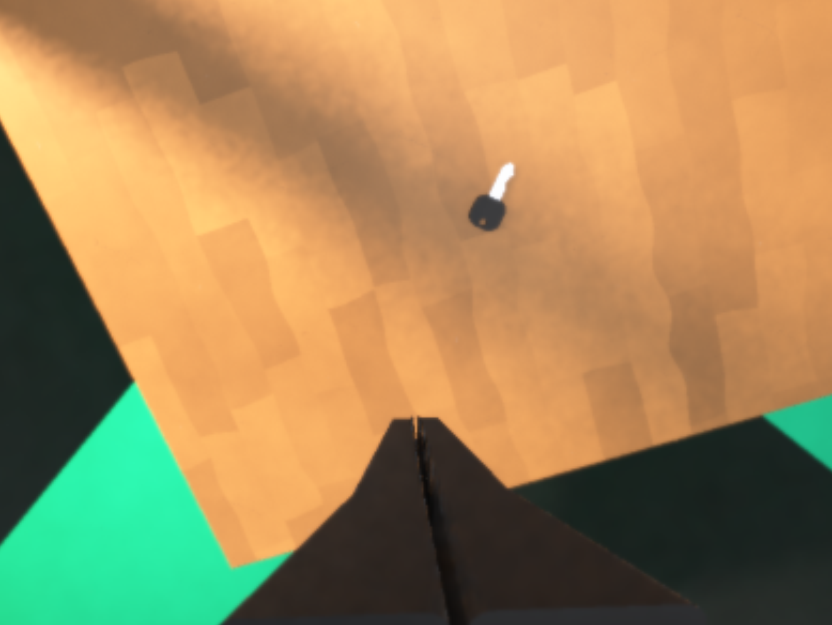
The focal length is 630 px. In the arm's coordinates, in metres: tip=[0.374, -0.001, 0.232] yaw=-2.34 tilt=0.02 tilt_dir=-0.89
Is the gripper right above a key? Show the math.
Key: at (490, 204)
Where the gripper would land: (387, 259)
Gap right in the image ≈ 0.057 m
Gap up in the image ≈ 0.029 m
Image right, in the arm's axes = (cos(yaw), sin(yaw)) = (cos(-2.34), sin(-2.34)) = (-0.696, -0.718)
Image up, in the arm's axes = (-sin(yaw), cos(yaw)) = (0.718, -0.696)
Move = gap right × image right + gap up × image up = 0.057 × (-0.696, -0.718) + 0.029 × (0.718, -0.696) = (-0.019, -0.061) m
New position = tip + move = (0.374, -0.001) + (-0.019, -0.061) = (0.355, -0.062) m
Length of the move = √((-0.019)² + (-0.061)²) = 0.064 m
Lined up (within 0.02 m)? 0.064 ≥ 0.02, so no
